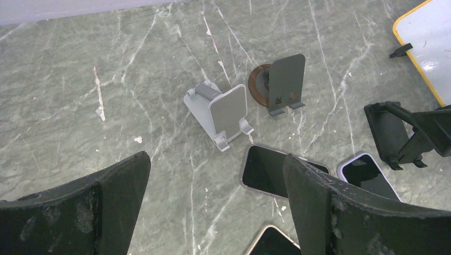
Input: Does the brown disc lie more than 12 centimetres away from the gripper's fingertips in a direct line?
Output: Yes
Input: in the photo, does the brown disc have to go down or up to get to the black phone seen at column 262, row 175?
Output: Down
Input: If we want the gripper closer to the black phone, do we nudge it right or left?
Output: Right
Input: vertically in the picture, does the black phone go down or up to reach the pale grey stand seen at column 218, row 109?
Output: Up
